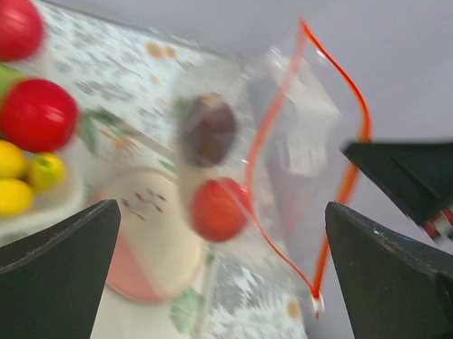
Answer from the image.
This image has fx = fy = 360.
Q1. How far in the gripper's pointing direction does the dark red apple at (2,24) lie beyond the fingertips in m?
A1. 0.254

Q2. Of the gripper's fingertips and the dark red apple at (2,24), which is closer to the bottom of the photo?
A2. The gripper's fingertips.

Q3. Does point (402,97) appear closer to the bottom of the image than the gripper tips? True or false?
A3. False.

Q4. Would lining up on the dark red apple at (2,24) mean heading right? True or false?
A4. False.

